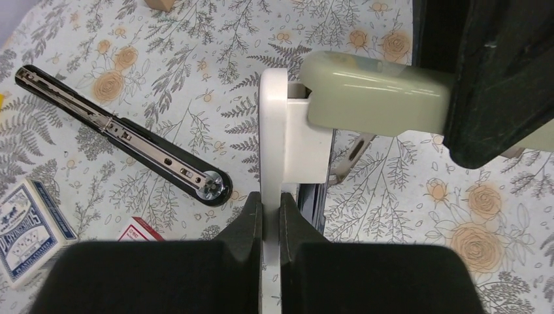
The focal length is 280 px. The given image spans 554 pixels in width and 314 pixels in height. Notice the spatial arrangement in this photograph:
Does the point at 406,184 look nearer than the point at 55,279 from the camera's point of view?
No

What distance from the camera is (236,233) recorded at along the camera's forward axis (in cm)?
8.9

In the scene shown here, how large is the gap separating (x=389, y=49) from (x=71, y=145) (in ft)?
1.198

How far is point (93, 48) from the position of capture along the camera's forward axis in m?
0.347

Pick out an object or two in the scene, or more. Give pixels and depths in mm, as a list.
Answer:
- blue card box (29,219): 279 mm
- small red box (140,230): 264 mm

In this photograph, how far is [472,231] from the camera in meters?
0.239

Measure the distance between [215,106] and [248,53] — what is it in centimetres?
7.2

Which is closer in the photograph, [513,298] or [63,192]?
[513,298]

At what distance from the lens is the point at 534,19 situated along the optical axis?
0.074 metres

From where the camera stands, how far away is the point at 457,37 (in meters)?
0.107

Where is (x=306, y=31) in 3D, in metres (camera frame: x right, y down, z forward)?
(0.031, -0.142, 0.310)

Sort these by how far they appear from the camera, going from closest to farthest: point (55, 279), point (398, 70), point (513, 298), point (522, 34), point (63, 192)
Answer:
point (55, 279) < point (522, 34) < point (398, 70) < point (513, 298) < point (63, 192)

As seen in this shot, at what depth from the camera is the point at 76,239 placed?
28.5 centimetres

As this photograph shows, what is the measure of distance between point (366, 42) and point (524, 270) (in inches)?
9.83

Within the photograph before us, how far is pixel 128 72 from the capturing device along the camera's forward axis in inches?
13.01

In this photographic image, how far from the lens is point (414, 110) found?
0.094m

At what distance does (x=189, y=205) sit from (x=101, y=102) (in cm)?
16.8

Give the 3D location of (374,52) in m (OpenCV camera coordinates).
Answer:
(0.100, -0.113, 0.292)
